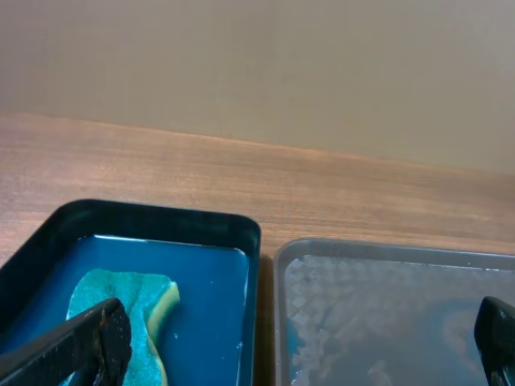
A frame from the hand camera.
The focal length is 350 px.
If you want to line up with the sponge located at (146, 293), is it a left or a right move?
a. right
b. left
b
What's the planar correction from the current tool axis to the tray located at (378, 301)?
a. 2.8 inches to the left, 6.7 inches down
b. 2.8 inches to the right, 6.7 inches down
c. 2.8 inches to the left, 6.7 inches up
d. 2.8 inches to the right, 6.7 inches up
b
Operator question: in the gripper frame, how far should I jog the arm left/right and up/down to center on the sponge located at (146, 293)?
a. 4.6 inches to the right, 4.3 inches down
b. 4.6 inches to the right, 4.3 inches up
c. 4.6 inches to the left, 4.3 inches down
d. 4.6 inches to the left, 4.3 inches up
c
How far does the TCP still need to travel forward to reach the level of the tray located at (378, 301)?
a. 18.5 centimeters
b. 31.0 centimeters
a
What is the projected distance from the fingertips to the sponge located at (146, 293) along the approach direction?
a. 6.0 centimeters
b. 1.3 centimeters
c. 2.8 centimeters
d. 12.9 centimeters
d
